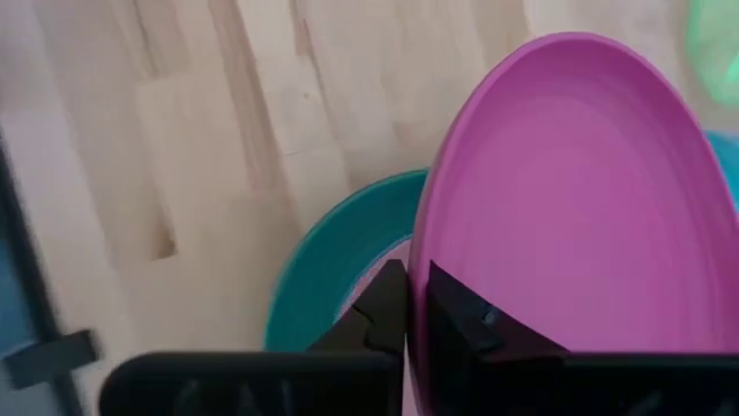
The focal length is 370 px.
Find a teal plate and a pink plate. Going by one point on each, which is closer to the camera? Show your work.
Teal plate: at (365, 225), depth ~ 25.9 cm
Pink plate: at (575, 220), depth ~ 14.8 cm
Comparison: 14.8 < 25.9
Closer to the camera: pink plate
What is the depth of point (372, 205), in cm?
25.5
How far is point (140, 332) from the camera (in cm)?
27.6
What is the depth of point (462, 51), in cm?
31.4
